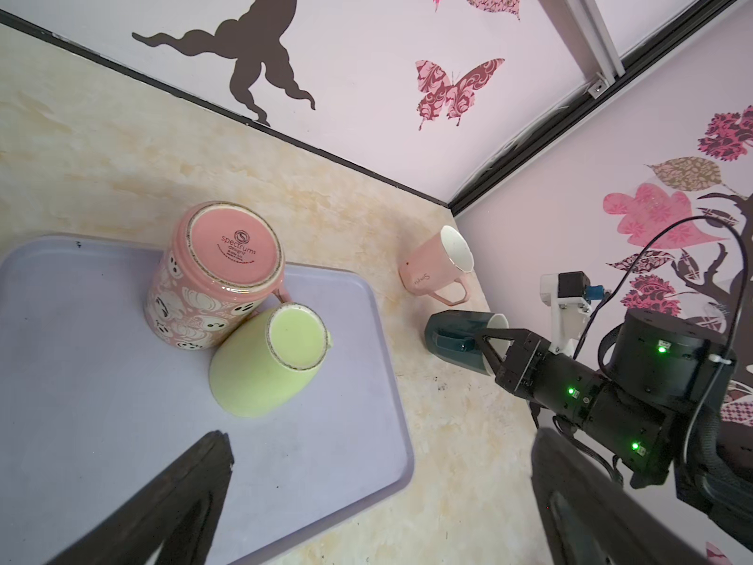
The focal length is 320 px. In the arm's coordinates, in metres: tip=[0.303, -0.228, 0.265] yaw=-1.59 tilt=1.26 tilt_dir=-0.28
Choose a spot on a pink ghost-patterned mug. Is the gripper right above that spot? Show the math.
Pink ghost-patterned mug: pixel (220, 271)
Where the gripper would land: (175, 511)
Error right in the image ≈ -0.043 m (measured parallel to the ground, though from here the point appears right of the landing spot)
Error up in the image ≈ 0.125 m
Image right, in the arm's axes = (cos(yaw), sin(yaw)) = (cos(-1.59), sin(-1.59)) = (-0.019, -1.000)
Image up, in the arm's axes = (-sin(yaw), cos(yaw)) = (1.000, -0.019)
Move = error right × image right + error up × image up = -0.043 × (-0.019, -1.000) + 0.125 × (1.000, -0.019) = (0.126, 0.041) m
New position = tip + move = (0.303, -0.228) + (0.126, 0.041) = (0.429, -0.187) m
Distance to move = √(0.126² + 0.041²) = 0.133 m
Lined up (within 0.02 m)? 0.133 ≥ 0.02, so no
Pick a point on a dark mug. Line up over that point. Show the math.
Dark mug: pixel (452, 326)
Where the gripper would land: (175, 511)
Error right in the image ≈ 0.288 m
Error up in the image ≈ 0.225 m
Image right, in the arm's axes = (cos(yaw), sin(yaw)) = (cos(-1.59), sin(-1.59)) = (-0.019, -1.000)
Image up, in the arm's axes = (-sin(yaw), cos(yaw)) = (1.000, -0.019)
Move = error right × image right + error up × image up = 0.288 × (-0.019, -1.000) + 0.225 × (1.000, -0.019) = (0.220, -0.292) m
New position = tip + move = (0.303, -0.228) + (0.220, -0.292) = (0.523, -0.520) m
Distance to move = √(0.220² + (-0.292)²) = 0.366 m
Lined up already (within 0.02 m)? 0.366 ≥ 0.02, so no
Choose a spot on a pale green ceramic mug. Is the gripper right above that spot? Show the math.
Pale green ceramic mug: pixel (267, 361)
Where the gripper would land: (175, 511)
Error right in the image ≈ 0.012 m
Error up in the image ≈ 0.084 m
Image right, in the arm's axes = (cos(yaw), sin(yaw)) = (cos(-1.59), sin(-1.59)) = (-0.019, -1.000)
Image up, in the arm's axes = (-sin(yaw), cos(yaw)) = (1.000, -0.019)
Move = error right × image right + error up × image up = 0.012 × (-0.019, -1.000) + 0.084 × (1.000, -0.019) = (0.084, -0.014) m
New position = tip + move = (0.303, -0.228) + (0.084, -0.014) = (0.387, -0.242) m
Distance to move = √(0.084² + (-0.014)²) = 0.085 m
Lined up (within 0.02 m)? 0.085 ≥ 0.02, so no
